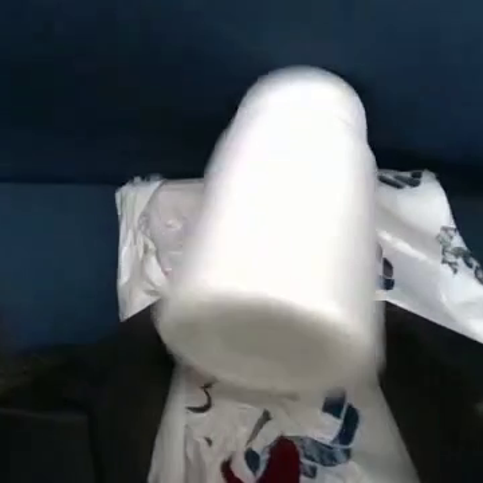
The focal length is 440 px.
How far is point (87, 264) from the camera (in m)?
0.154
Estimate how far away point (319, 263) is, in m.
0.076
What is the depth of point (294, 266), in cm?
7.4
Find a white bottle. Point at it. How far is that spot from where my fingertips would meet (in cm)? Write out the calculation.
Where the fingertips would meet: pixel (269, 317), depth ~ 10.9 cm
White bottle: pixel (269, 315), depth ~ 7.3 cm
Ahead = object depth - fingertip depth = 7.3 - 10.9 = -3.6 cm
Right of the fingertips ~ -0.4 cm
Down from the fingertips ~ -0.6 cm
Straight-line distance = sqrt(ahead**2 + right**2 + down**2) = sqrt((-3.6)**2 + (-0.4)**2 + (-0.6)**2) = 3.7 cm
